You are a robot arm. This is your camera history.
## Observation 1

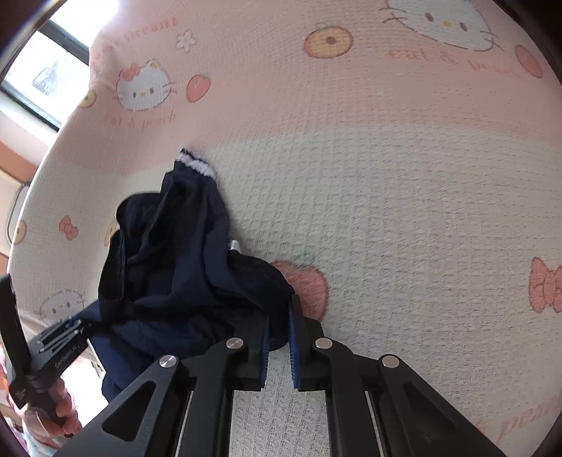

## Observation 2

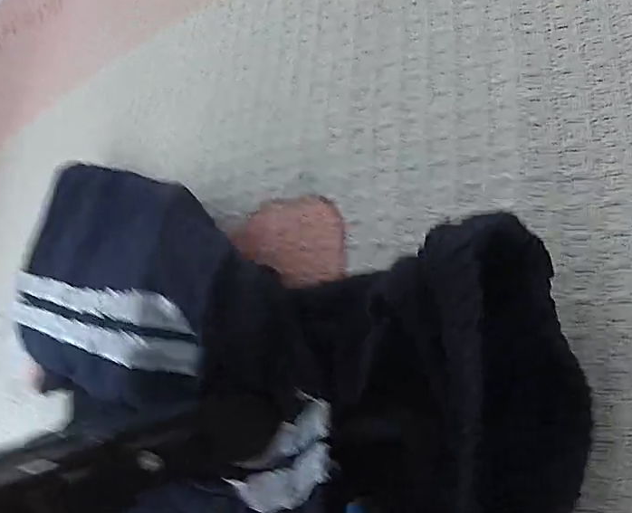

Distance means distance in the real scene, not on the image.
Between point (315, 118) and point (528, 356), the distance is 4.9 inches.
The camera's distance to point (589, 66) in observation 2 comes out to 5.5 inches.
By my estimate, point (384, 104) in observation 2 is 7.3 inches from the camera.
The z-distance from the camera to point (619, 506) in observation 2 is 4.4 inches.
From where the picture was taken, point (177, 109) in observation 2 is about 10.2 inches away.
